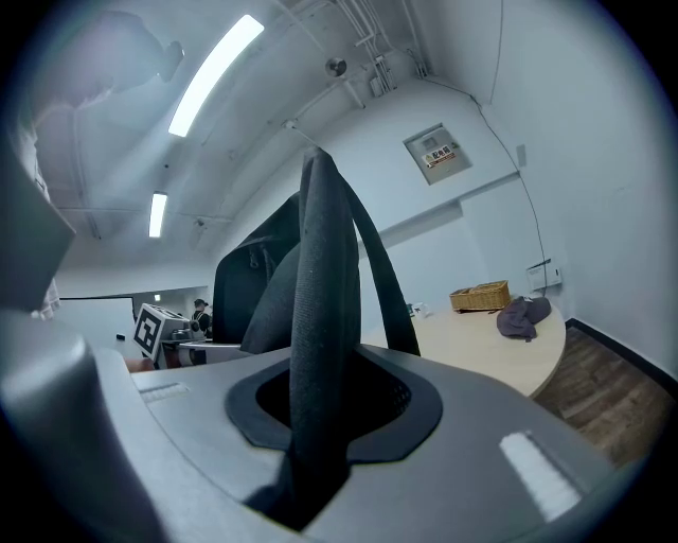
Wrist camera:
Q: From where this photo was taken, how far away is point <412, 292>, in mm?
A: Approximately 1451 millimetres
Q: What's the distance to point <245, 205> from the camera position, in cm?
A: Approximately 257.5 centimetres
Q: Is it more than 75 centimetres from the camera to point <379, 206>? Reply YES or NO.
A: YES
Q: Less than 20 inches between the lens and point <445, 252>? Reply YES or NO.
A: NO
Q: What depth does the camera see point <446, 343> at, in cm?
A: Approximately 45.5 centimetres
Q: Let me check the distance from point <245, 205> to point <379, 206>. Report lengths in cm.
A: Approximately 245.8 centimetres
